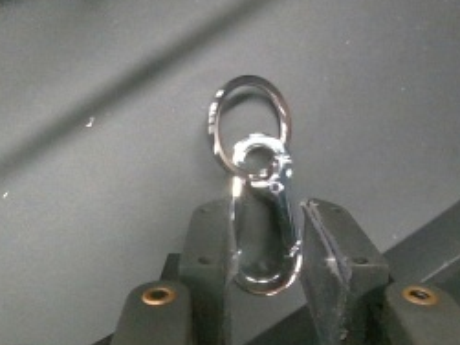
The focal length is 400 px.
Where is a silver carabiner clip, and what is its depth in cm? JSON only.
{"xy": [264, 182], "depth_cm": 10.9}
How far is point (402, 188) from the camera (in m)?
0.132
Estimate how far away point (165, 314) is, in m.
0.066
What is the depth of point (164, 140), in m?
0.123
